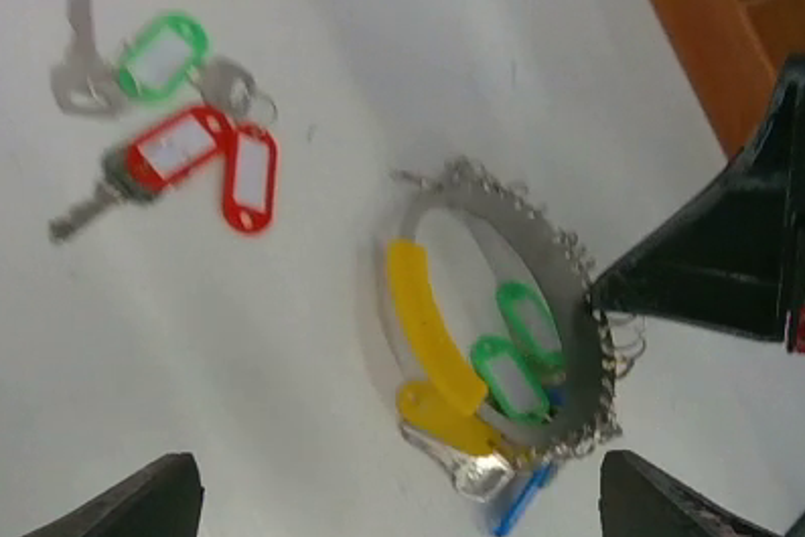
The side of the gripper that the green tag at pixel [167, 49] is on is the left.
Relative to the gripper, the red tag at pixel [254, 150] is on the left.
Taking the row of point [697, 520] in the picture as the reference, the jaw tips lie above it.
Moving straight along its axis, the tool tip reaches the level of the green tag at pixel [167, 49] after 215mm.
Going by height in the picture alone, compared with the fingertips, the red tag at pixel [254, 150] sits higher.
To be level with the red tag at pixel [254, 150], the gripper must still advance 193mm.
